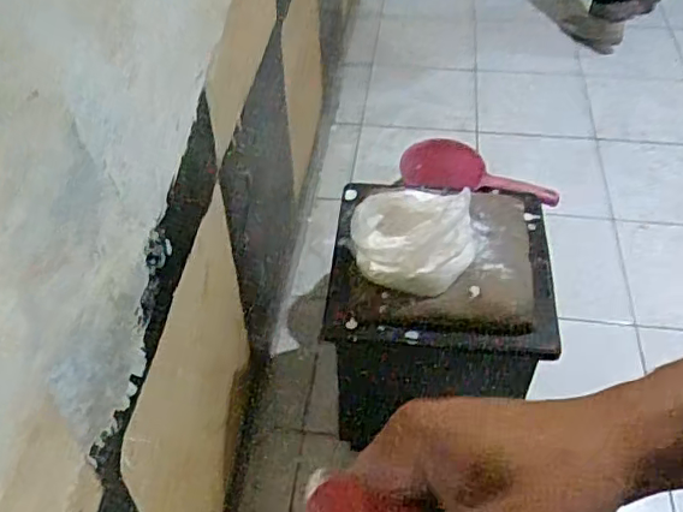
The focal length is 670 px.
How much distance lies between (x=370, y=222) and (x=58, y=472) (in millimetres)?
478

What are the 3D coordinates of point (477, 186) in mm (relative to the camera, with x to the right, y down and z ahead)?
(217, -110, 1065)

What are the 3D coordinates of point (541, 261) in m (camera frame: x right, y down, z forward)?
(0.267, 0.007, 0.894)

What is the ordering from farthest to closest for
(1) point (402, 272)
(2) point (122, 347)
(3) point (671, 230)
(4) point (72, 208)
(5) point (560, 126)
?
1. (5) point (560, 126)
2. (3) point (671, 230)
3. (1) point (402, 272)
4. (2) point (122, 347)
5. (4) point (72, 208)

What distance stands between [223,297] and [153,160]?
1.229 feet

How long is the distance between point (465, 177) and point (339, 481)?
2.867ft

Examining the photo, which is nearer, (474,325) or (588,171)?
(474,325)

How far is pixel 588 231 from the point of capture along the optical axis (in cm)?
161.1

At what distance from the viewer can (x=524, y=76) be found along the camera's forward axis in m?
1.794

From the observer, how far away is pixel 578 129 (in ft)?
5.793

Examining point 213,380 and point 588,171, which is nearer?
point 213,380

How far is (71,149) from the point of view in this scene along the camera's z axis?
17.67 inches

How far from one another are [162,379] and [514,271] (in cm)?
50.7

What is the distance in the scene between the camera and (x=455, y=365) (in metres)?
0.830

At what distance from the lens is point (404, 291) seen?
81.9 cm

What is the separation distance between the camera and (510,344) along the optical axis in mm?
817

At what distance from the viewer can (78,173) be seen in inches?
18.16

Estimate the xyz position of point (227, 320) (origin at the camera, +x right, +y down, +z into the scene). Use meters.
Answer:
(-0.166, 0.094, 0.979)

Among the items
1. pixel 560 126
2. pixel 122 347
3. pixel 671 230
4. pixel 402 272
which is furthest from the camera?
pixel 560 126

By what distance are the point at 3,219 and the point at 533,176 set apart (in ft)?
5.364

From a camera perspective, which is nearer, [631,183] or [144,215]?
[144,215]

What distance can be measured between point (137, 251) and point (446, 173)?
24.52 inches

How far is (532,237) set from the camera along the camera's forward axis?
0.924m
